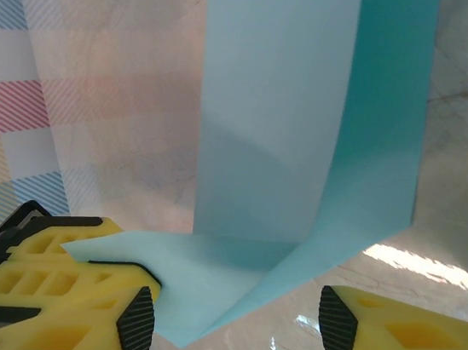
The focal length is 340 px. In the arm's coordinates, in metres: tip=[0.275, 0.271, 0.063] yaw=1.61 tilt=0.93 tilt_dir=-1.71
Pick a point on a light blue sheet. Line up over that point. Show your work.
Light blue sheet: pixel (367, 198)
Going straight down, the gripper lands at: (346, 244)
Error right in the picture ≈ 0.007 m
Error up in the picture ≈ 0.021 m
Picture right, in the arm's axes = (cos(yaw), sin(yaw)) = (cos(1.61), sin(1.61)) = (-0.039, 0.999)
Picture up, in the arm's axes = (-sin(yaw), cos(yaw)) = (-0.999, -0.039)
Move = error right * picture right + error up * picture up = 0.007 * (-0.039, 0.999) + 0.021 * (-0.999, -0.039) = (-0.021, 0.006) m
Target = tip + move = (0.275, 0.271) + (-0.021, 0.006) = (0.254, 0.277) m
Distance to move = sqrt((-0.021)^2 + 0.006^2) = 0.022 m
Lined up before the move (within 0.02 m)? 0.022 >= 0.02, so no
